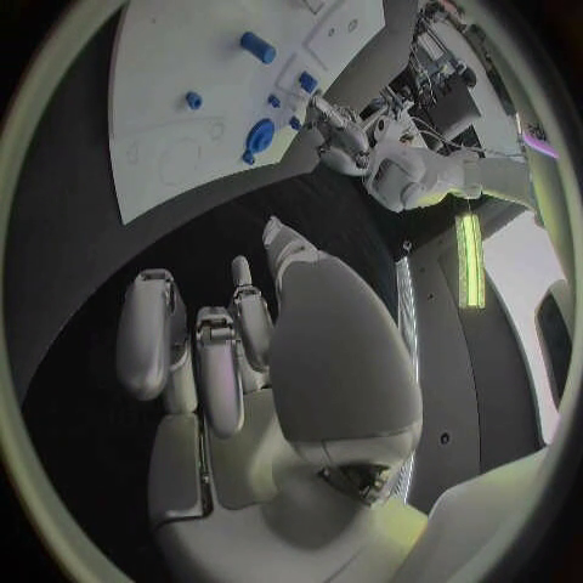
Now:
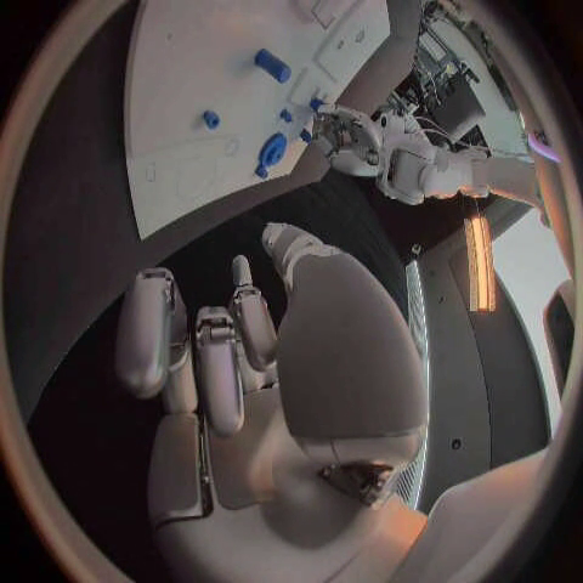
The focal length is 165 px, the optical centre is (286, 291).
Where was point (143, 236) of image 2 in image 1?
[126, 221]
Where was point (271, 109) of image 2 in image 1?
[258, 94]
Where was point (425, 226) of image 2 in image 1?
[416, 223]
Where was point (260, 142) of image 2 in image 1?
[246, 127]
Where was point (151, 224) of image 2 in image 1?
[133, 208]
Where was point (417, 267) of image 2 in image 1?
[407, 264]
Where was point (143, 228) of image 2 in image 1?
[126, 213]
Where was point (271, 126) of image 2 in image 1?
[258, 111]
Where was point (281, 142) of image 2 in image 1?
[269, 128]
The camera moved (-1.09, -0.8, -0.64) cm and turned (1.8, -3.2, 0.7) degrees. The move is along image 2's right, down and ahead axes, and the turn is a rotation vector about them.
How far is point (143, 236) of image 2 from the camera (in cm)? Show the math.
In image 1: (126, 221)
Lens distortion: too large to triangulate
Depth ~ 16.9 cm
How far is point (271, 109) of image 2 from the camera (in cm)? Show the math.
In image 1: (258, 94)
Lens distortion: too large to triangulate
Depth ~ 18.3 cm
